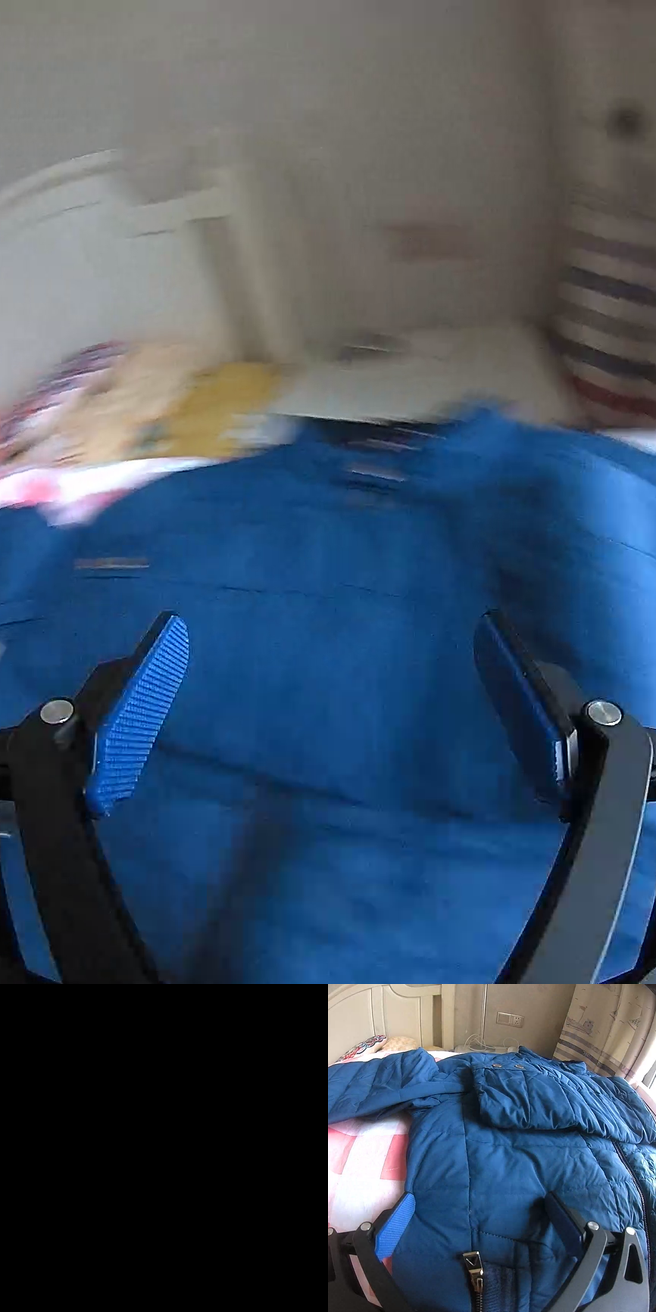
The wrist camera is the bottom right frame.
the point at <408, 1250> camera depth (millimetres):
77
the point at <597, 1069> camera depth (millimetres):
560
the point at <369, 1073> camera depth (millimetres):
164
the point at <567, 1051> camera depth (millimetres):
662
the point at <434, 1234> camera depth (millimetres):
87
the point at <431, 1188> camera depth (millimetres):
104
